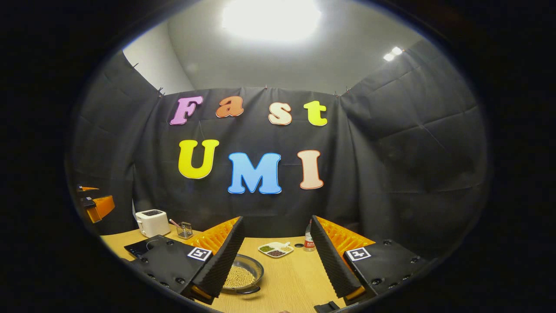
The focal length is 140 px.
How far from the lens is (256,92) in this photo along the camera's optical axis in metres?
1.14

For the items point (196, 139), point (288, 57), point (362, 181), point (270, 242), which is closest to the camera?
point (270, 242)

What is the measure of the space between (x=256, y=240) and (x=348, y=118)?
50.84 inches

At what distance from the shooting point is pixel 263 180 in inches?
35.94

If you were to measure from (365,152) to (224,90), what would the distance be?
135.2cm

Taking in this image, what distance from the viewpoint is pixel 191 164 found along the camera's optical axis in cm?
88.3

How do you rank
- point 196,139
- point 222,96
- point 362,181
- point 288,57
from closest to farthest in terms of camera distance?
point 362,181 → point 196,139 → point 222,96 → point 288,57

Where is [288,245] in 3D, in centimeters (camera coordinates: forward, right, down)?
(66.0, 5.6, 55.5)

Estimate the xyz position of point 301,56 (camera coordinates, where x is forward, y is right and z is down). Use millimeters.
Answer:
(1454, 326, -1672)

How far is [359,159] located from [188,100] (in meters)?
1.63

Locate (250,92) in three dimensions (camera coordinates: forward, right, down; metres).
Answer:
(1.132, -0.258, -0.701)

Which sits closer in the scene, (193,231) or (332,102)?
(193,231)

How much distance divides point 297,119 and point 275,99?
0.30m

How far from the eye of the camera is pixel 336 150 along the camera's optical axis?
99.2cm

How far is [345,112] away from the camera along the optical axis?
1102 millimetres

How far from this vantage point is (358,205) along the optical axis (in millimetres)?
792

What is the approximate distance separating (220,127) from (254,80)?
1.67m

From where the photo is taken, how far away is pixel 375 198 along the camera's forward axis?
0.67 metres

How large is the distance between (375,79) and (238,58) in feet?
6.26

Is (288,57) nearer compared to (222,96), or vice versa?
(222,96)

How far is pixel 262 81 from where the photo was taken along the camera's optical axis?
6.818 ft

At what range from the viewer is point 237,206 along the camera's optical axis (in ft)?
2.79

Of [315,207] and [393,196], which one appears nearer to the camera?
[393,196]
